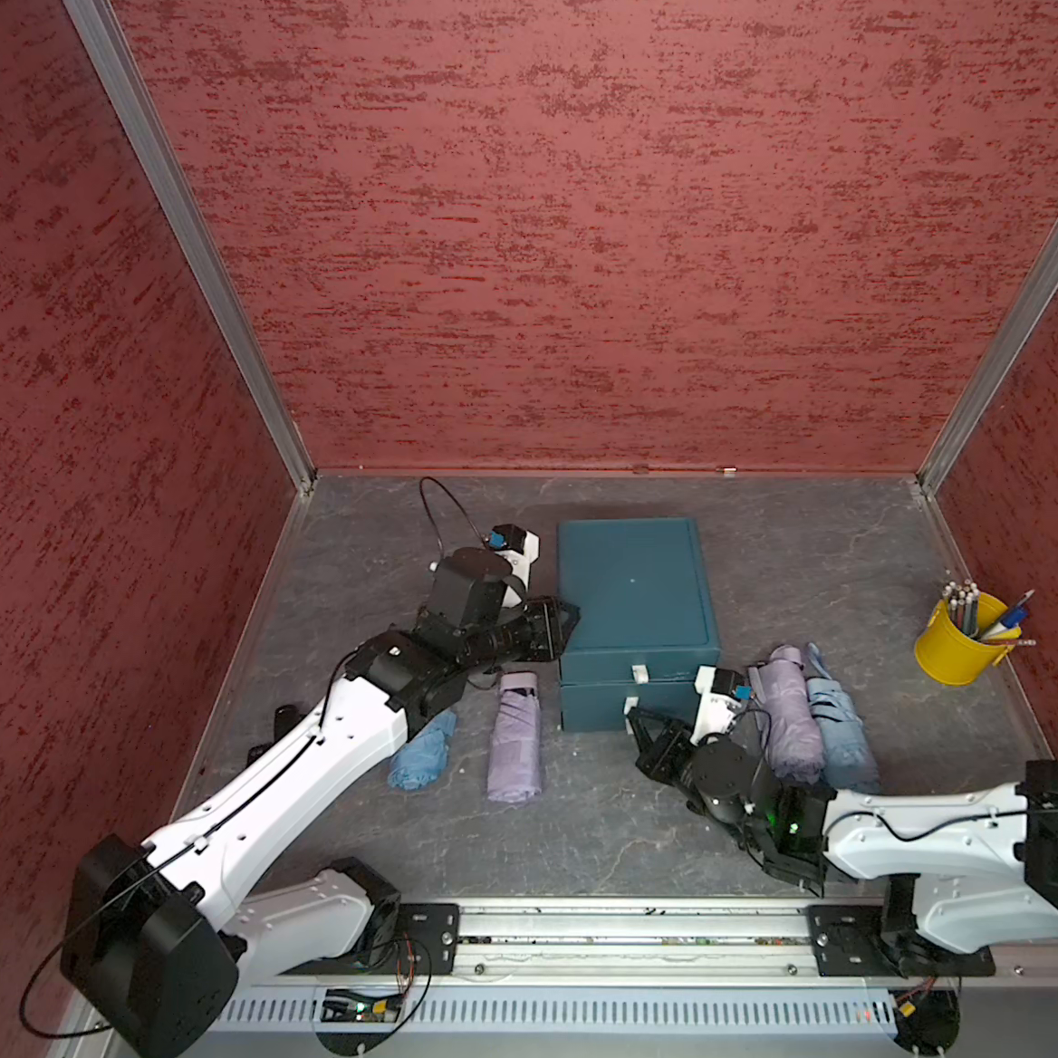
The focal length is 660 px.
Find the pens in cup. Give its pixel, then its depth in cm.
(964, 598), 85.5 cm
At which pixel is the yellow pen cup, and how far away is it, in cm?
(951, 655), 92.1 cm
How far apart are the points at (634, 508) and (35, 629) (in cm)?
84.1
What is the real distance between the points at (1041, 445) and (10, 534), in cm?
128.7
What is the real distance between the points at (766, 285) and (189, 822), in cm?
93.6
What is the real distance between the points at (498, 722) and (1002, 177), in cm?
98.6
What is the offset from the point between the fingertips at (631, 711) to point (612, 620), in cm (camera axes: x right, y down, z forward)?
-2.5, -11.6, -3.6
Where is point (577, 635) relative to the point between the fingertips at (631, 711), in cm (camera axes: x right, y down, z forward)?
-6.6, -10.1, -4.9
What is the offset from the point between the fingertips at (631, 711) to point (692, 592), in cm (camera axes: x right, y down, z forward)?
7.4, -14.7, -0.4
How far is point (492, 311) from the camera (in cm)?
100.8
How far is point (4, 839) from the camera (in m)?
0.634
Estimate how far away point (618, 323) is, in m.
1.020
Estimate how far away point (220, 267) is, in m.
0.947
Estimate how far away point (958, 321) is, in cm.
102.4
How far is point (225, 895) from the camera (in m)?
0.413
